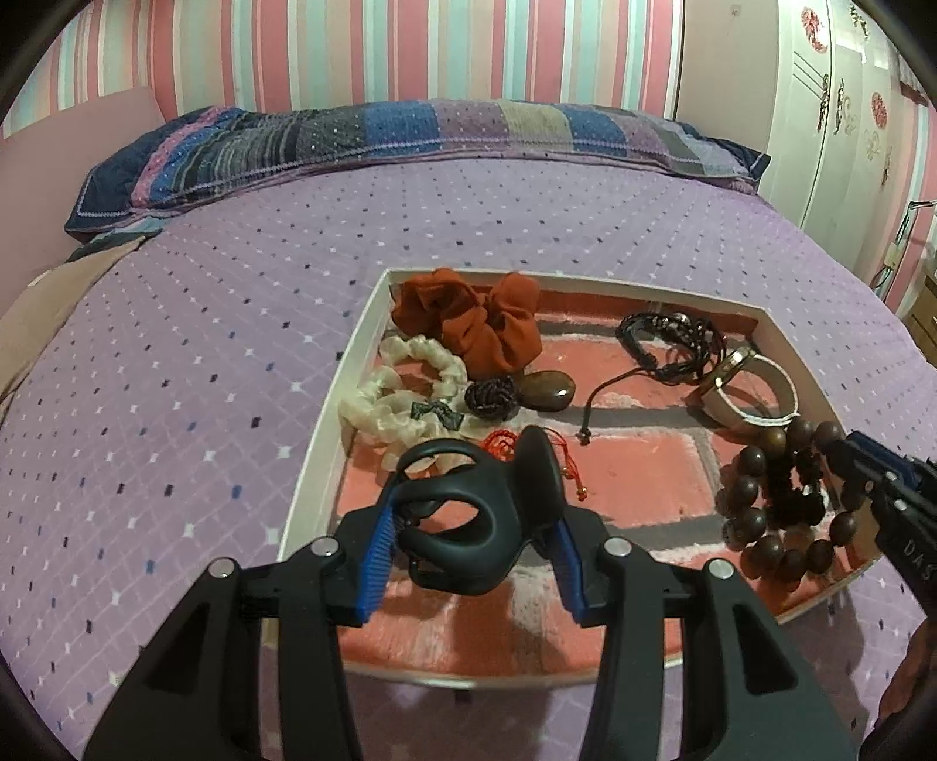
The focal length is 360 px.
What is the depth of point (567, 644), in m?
0.115
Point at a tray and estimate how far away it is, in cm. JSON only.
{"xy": [328, 404], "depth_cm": 16.1}
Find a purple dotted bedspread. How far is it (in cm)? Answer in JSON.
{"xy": [176, 381], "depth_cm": 21.7}
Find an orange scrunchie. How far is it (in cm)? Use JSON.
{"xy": [469, 322], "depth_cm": 19.8}
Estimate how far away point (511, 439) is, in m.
0.172
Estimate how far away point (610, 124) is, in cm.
72.3
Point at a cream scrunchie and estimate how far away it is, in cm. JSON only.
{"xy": [404, 393], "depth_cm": 18.1}
